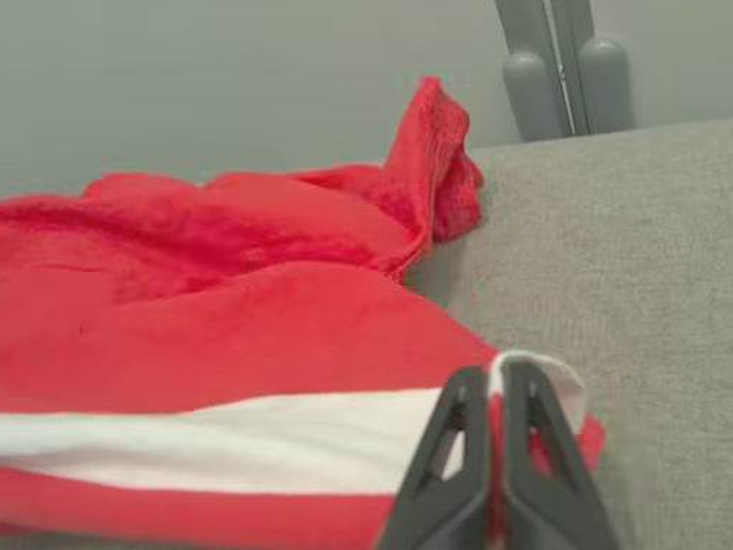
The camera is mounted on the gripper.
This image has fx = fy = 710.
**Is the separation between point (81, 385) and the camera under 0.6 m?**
Yes.

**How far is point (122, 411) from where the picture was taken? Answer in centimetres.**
Roughly 21.9 cm.

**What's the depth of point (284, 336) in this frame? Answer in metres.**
It's 0.234 m away.

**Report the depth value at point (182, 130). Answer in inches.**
Maybe 30.8 in.

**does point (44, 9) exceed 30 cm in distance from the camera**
Yes.

